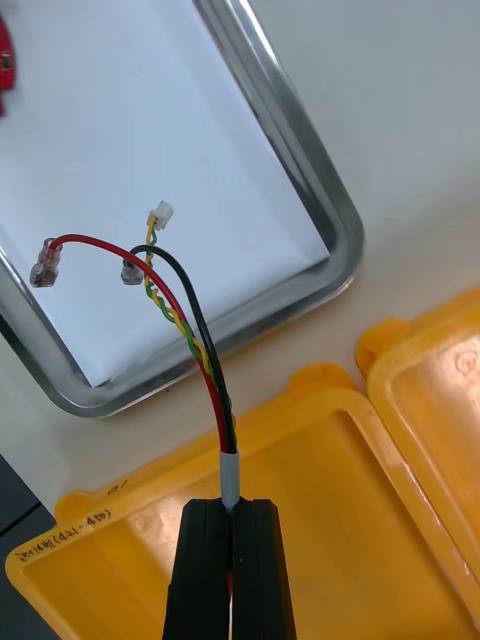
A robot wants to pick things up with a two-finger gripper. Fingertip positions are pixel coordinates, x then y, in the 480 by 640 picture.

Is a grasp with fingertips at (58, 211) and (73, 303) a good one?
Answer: Yes

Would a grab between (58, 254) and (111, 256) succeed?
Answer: No

